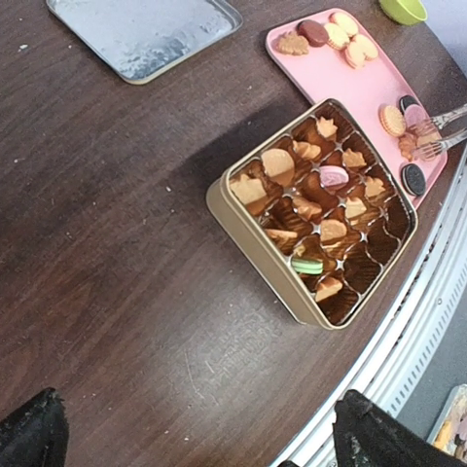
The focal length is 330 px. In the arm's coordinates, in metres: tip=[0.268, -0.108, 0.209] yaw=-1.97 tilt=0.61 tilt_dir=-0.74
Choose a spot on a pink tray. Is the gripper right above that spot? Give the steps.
Pink tray: pixel (321, 73)
Going straight down, the gripper lands at: (148, 333)
Gap right in the picture ≈ 0.212 m
Gap up in the picture ≈ 0.319 m
Picture right, in the arm's axes = (cos(yaw), sin(yaw)) = (cos(-1.97), sin(-1.97)) = (-0.389, -0.921)
Picture up, in the arm's axes = (-sin(yaw), cos(yaw)) = (0.921, -0.389)
Move = gap right × picture right + gap up × picture up = 0.212 × (-0.389, -0.921) + 0.319 × (0.921, -0.389) = (0.211, -0.319) m
Target = tip + move = (0.268, -0.108) + (0.211, -0.319) = (0.479, -0.427) m
Distance to move = √(0.211² + (-0.319)²) = 0.382 m
Lined up (within 0.02 m)? 0.382 ≥ 0.02, so no
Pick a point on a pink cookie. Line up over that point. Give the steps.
Pink cookie: pixel (335, 175)
Going straight down, the gripper lands at: (148, 333)
Gap right in the picture ≈ 0.177 m
Gap up in the picture ≈ 0.152 m
Picture right, in the arm's axes = (cos(yaw), sin(yaw)) = (cos(-1.97), sin(-1.97)) = (-0.389, -0.921)
Picture up, in the arm's axes = (-sin(yaw), cos(yaw)) = (0.921, -0.389)
Move = gap right × picture right + gap up × picture up = 0.177 × (-0.389, -0.921) + 0.152 × (0.921, -0.389) = (0.071, -0.222) m
Target = tip + move = (0.268, -0.108) + (0.071, -0.222) = (0.339, -0.330) m
Distance to move = √(0.071² + (-0.222)²) = 0.233 m
Lined up before the move (within 0.02 m)? 0.233 ≥ 0.02, so no
